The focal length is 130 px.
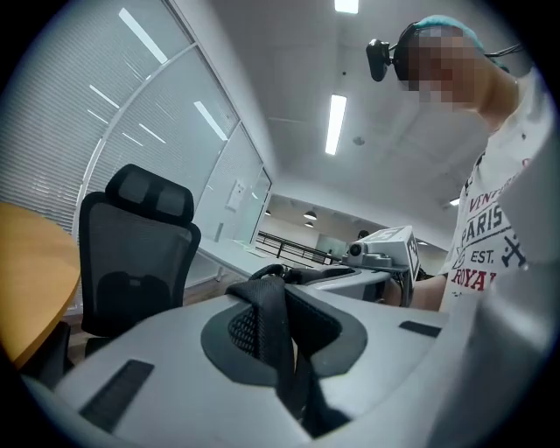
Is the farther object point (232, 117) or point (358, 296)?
point (232, 117)

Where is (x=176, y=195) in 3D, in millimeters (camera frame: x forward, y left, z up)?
(459, 431, 111)

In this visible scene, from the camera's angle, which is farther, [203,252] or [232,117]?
[232,117]

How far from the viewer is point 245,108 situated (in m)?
1.44

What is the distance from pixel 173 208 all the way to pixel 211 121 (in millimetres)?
1218

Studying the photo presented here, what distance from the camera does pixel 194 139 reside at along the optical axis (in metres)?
1.00

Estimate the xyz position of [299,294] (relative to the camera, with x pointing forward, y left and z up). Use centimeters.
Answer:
(8.5, -1.3, -5.1)

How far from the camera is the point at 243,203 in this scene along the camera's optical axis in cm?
228.3

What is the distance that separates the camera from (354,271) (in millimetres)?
140

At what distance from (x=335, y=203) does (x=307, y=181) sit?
35.36 inches

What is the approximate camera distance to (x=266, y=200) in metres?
3.31

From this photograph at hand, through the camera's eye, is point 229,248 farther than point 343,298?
Yes

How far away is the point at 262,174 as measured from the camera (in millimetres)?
2725

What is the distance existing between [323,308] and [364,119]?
3007 mm

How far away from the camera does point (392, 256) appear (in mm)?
132

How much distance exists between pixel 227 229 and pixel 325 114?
2.54m

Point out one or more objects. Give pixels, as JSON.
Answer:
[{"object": "woven strap", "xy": [272, 341]}]

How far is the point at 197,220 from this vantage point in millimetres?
1363
